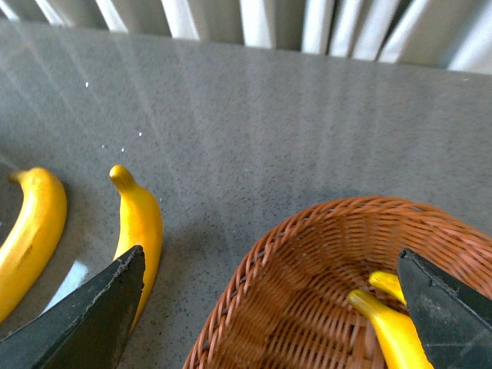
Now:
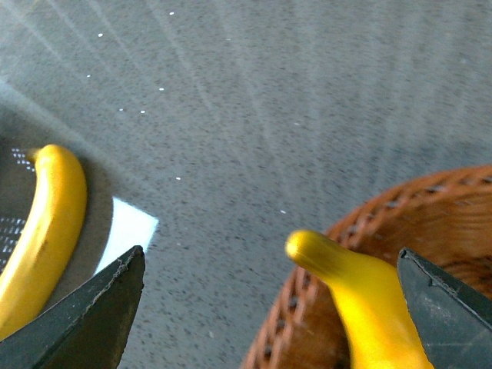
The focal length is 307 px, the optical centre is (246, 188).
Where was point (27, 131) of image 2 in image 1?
[6, 156]
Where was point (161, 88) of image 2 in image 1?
[140, 133]
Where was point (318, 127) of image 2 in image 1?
[262, 173]
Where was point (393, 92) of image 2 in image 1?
[313, 154]
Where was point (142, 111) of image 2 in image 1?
[122, 149]
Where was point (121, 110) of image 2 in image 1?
[103, 146]
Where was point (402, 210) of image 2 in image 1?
[312, 222]
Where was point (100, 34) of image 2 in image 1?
[86, 84]
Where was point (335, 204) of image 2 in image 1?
[272, 226]
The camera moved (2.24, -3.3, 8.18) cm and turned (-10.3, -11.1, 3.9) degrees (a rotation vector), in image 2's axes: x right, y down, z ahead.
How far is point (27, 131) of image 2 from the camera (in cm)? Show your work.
Same point in image 1: (6, 156)
Lens distortion: small
Without the rotation = (6, 156) rotated by (10.3, 11.1, -3.9) degrees = (82, 119)
Disparity in x = 82 - 27 = 55 px
Pixels from centre = 82 - 246 = -164 px
Depth = (focal length * move right - pixels from centre * move ahead) / disparity = (307 * 2.24 - (-164) * 8.18) / 55 = (687.68 - (-1341.52)) / 55 = 2029.2 / 55 = 36.9 cm
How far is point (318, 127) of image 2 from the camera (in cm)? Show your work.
Same point in image 1: (262, 173)
Lens distortion: small
Without the rotation = (262, 173) rotated by (10.3, 11.1, -3.9) degrees = (321, 112)
Disparity in y = 112 - 127 = -15 px
Pixels from centre = 112 - 188 = -76 px
Depth = (focal length * move down - pixels from centre * move ahead) / disparity = (307 * (-3.3) - (-76) * 8.18) / (-15) = (-1013.1 - (-621.68)) / (-15) = -391.42 / (-15) = 26.1 cm
